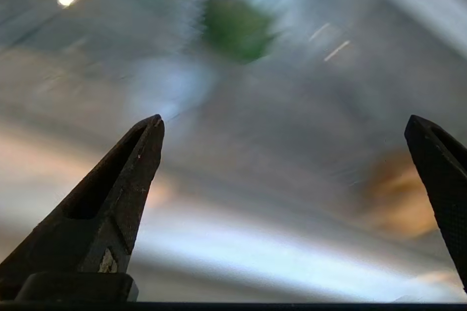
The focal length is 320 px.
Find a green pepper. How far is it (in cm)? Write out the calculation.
Location: (235, 28)
Opposite edges: (201, 10), (270, 47)
Size in the image = √((270 − 201)² + (47 − 10)²) = 78 px
Physical size ≈ 4.1 cm
Depth = focal length × physical size / size in the image = 320 × 4.1 / 78 = 16.8 cm
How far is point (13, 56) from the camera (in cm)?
16.0
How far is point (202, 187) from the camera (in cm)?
21.7
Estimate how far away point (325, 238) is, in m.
0.261
